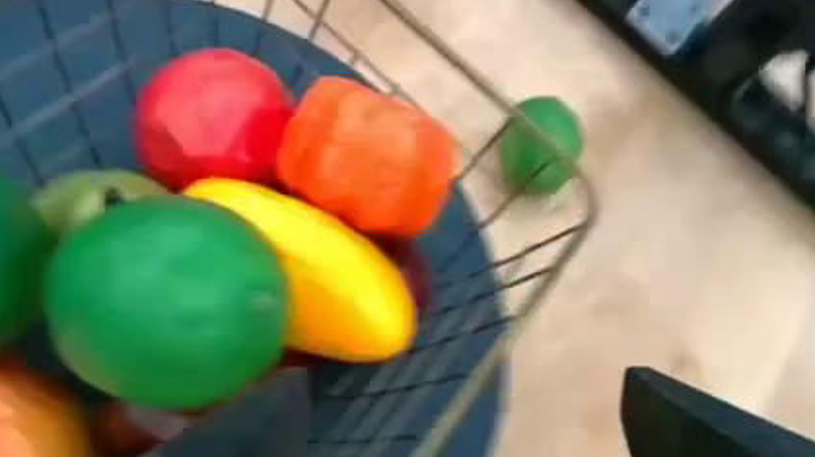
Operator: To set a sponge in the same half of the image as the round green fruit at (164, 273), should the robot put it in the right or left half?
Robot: left
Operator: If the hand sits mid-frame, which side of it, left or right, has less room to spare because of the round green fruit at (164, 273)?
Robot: left
